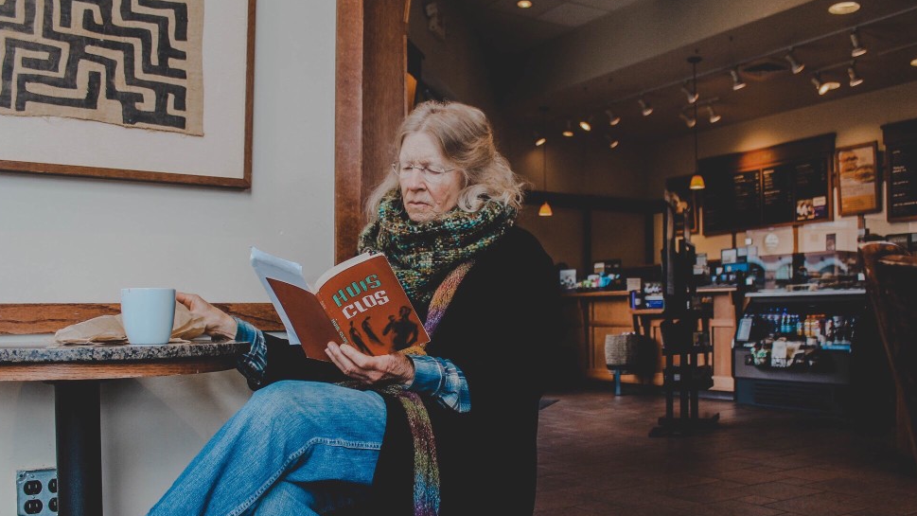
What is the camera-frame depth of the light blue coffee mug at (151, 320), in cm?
157.0
